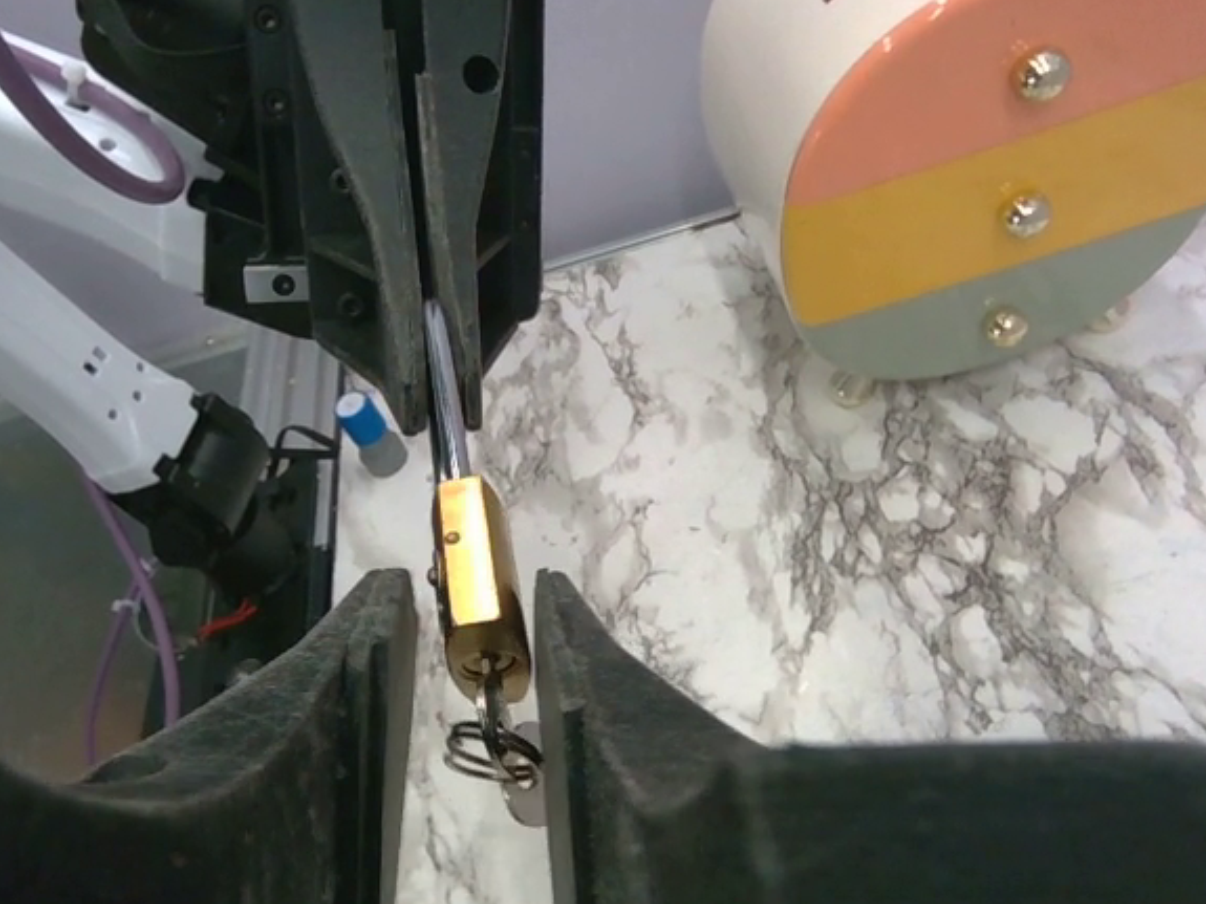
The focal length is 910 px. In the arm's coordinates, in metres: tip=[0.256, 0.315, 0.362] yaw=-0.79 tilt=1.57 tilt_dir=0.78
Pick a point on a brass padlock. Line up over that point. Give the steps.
Brass padlock: pixel (477, 592)
Where the gripper would land: (472, 586)
Error right in the picture ≈ 0.006 m
Error up in the picture ≈ -0.011 m
Picture right, in the arm's axes = (cos(yaw), sin(yaw)) = (cos(-0.79), sin(-0.79)) = (0.704, -0.710)
Picture up, in the arm's axes = (-sin(yaw), cos(yaw)) = (0.710, 0.704)
Move = error right × picture right + error up × picture up = 0.006 × (0.704, -0.710) + (-0.011) × (0.710, 0.704) = (-0.004, -0.012) m
Target = tip + move = (0.256, 0.315) + (-0.004, -0.012) = (0.252, 0.303) m
Distance to move = √((-0.004)² + (-0.012)²) = 0.013 m
Lined up before moving (within 0.02 m)? 0.013 < 0.02, so yes
